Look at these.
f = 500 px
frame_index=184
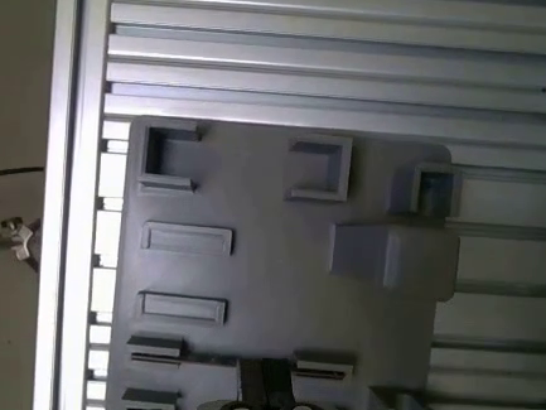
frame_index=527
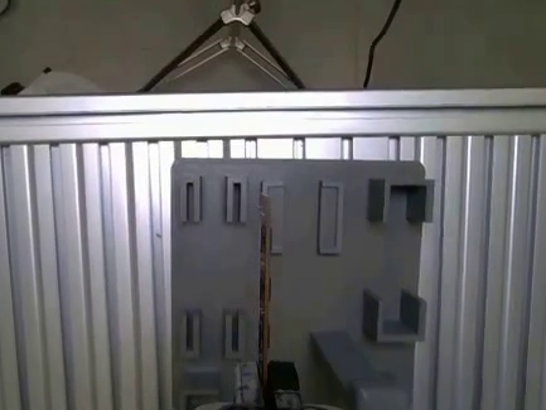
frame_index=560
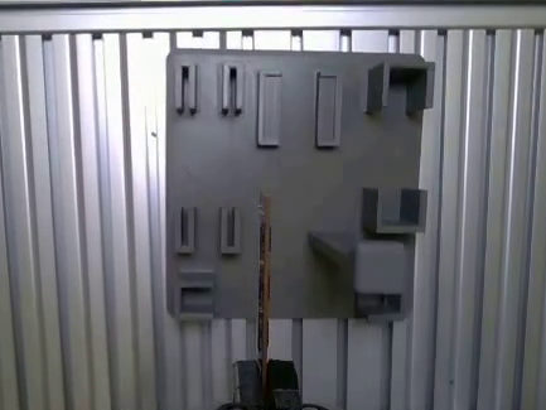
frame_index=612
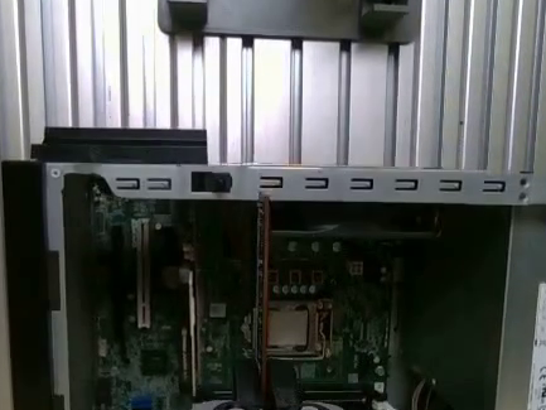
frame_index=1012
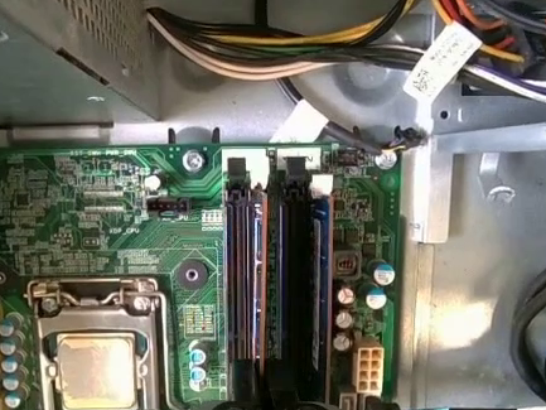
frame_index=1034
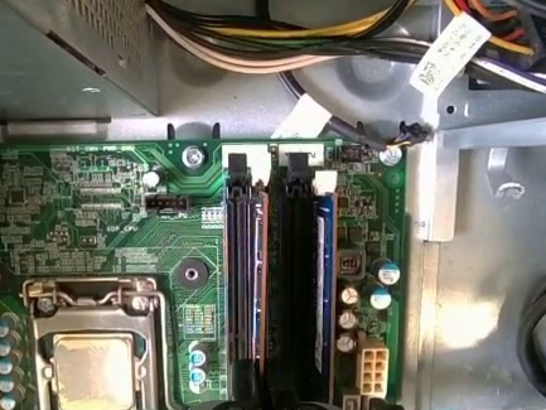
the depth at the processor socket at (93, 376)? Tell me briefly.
Around 180 mm.

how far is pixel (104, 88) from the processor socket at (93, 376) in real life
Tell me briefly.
Roughly 118 mm in a straight line.

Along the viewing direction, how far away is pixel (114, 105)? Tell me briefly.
Around 144 mm.

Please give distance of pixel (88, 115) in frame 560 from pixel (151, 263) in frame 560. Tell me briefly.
It's about 130 mm.

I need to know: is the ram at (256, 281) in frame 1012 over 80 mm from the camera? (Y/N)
Y

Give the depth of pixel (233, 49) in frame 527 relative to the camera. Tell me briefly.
Somewhere near 1071 mm.

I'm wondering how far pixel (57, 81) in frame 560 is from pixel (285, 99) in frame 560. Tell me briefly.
~183 mm

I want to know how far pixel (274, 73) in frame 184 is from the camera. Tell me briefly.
That's 346 mm.

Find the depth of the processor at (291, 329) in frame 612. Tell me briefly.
Its depth is about 408 mm.

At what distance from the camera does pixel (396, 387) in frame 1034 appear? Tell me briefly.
It's roughly 206 mm from the lens.

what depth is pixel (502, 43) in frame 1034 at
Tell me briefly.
Looks like 166 mm.

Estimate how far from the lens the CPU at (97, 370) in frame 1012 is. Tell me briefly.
Close to 184 mm.

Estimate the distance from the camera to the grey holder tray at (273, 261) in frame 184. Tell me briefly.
The depth is 334 mm.

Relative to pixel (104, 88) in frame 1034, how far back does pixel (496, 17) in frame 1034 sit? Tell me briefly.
56 mm.

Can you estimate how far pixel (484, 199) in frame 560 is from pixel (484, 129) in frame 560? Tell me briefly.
Around 59 mm.

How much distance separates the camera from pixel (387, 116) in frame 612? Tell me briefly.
Pixel (387, 116) in frame 612 sits about 425 mm away.

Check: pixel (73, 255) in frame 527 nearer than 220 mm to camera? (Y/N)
N

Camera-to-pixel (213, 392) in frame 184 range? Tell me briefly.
Roughly 325 mm from the viewpoint.

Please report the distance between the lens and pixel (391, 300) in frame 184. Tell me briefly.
The camera is 343 mm from pixel (391, 300) in frame 184.

